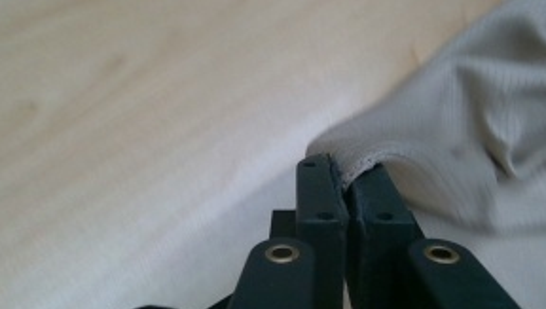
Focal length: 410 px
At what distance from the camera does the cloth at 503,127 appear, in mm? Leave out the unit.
187
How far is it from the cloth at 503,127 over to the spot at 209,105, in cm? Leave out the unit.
14.3
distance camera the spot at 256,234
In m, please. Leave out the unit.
0.176
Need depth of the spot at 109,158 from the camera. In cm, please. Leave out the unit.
19.4
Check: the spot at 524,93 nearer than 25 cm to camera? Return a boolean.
true
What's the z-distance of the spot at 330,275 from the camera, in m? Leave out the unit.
0.079
